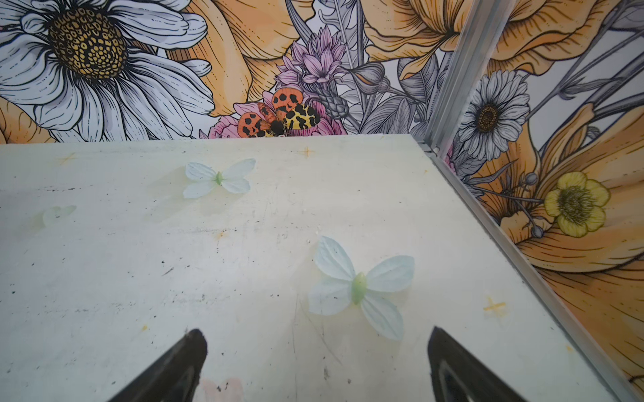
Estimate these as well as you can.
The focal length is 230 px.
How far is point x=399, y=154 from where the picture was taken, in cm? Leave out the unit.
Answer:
37
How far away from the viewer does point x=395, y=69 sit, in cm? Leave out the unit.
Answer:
37
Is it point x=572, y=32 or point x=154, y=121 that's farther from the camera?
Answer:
point x=154, y=121
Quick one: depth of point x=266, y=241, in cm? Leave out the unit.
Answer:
25
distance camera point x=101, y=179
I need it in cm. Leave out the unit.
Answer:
32
